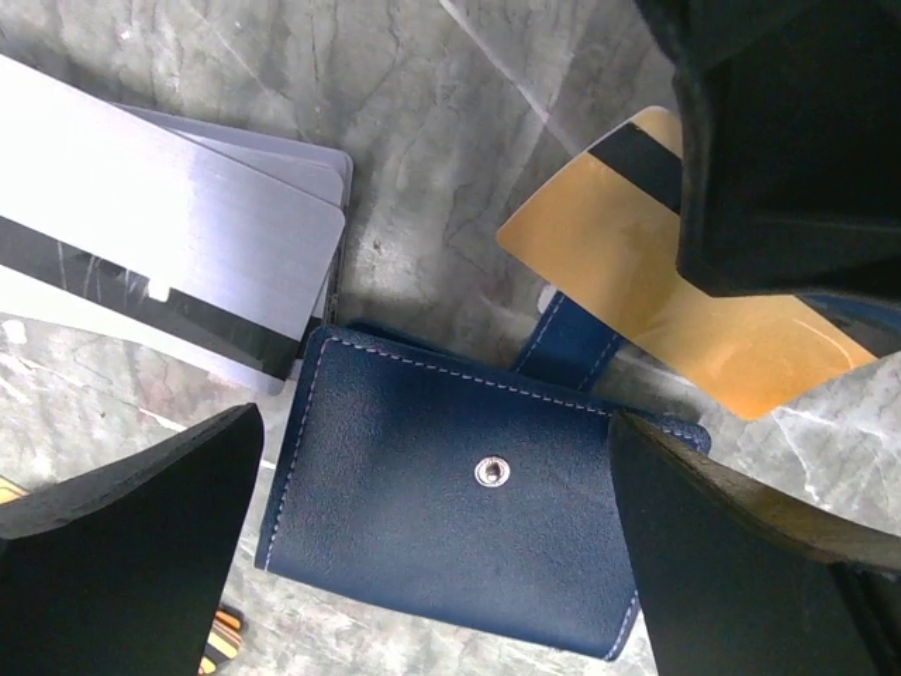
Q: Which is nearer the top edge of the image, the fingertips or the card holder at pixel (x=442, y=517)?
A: The fingertips are nearer the top of the image than the card holder at pixel (x=442, y=517).
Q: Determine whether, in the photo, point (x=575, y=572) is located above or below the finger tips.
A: In the photo, point (x=575, y=572) is below the finger tips.
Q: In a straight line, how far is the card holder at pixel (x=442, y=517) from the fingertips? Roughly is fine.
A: I estimate 0.03 metres.
